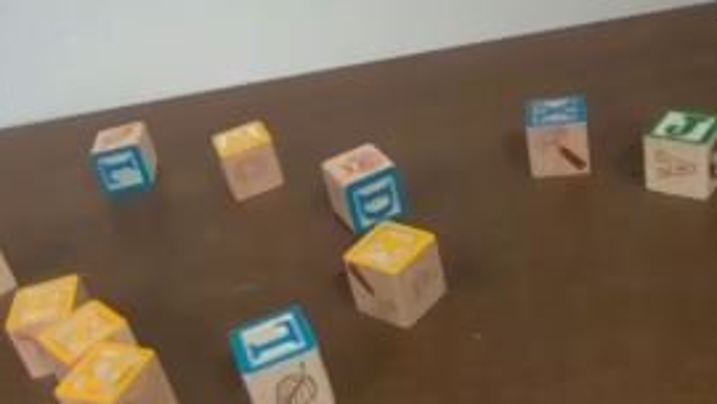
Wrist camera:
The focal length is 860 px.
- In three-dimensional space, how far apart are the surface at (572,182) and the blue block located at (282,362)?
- 19 centimetres
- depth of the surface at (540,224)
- 42 centimetres
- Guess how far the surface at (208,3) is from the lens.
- 61 centimetres
